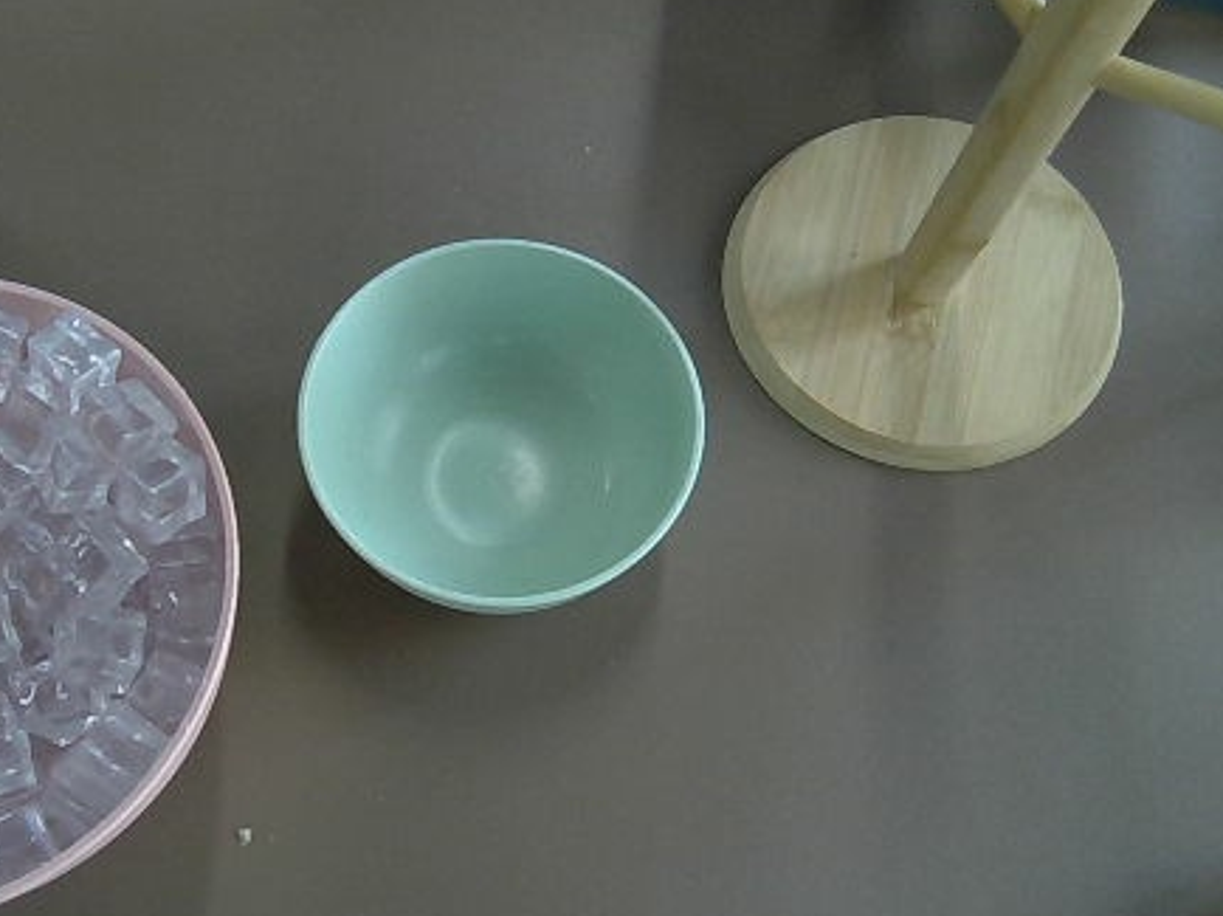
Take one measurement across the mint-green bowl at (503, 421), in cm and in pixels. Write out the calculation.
Real size: about 13.4 cm
Edges: (364, 286), (637, 559)
Size in pixels = sqrt((637 - 364)^2 + (559 - 286)^2) = 386 px
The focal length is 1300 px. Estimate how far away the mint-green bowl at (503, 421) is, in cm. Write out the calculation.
Depth = focal length * real size / size in pixels = 1300 * 13.4 / 386 = 45.1 cm
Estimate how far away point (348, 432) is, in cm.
45.5
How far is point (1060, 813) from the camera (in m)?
0.443
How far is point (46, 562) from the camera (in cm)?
42.2
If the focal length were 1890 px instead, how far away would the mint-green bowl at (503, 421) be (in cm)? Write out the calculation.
Depth = focal length * real size / size in pixels = 1890 * 13.4 / 386 = 65.6 cm
